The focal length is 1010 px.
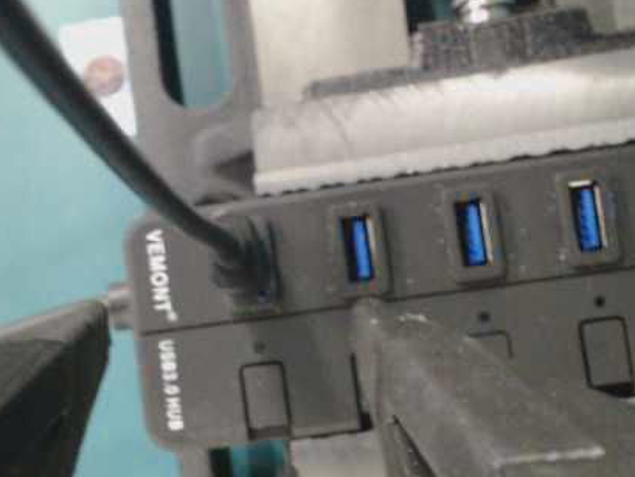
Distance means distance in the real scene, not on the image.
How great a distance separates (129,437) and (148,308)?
66 millimetres

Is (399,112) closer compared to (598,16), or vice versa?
(399,112)

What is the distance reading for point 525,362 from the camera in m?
0.184

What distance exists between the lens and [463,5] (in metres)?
0.208

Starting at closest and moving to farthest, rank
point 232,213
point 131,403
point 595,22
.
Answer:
point 232,213 → point 595,22 → point 131,403

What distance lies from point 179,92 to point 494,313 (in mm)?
105

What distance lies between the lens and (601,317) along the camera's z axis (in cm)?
18.5

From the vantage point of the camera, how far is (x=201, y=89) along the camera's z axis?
25.2 centimetres

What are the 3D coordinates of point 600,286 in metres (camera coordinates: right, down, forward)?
(0.051, 0.009, 0.185)

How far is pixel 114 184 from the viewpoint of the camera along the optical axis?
24.9 cm

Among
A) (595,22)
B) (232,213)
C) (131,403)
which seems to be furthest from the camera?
(131,403)

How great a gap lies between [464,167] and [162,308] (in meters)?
0.062

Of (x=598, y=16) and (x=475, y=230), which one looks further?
(x=598, y=16)

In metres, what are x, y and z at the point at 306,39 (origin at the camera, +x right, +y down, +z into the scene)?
(-0.002, -0.043, 0.221)

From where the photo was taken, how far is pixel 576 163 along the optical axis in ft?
0.621

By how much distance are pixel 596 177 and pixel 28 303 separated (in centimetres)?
13.8

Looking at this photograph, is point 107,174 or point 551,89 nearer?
point 551,89

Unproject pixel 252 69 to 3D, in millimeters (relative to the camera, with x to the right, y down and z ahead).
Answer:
(-15, -38, 232)

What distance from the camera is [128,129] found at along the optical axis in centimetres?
25.0

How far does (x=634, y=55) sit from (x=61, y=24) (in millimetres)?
139

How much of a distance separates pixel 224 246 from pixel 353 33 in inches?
3.33

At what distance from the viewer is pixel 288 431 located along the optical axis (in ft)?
0.604

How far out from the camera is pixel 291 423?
0.184 m
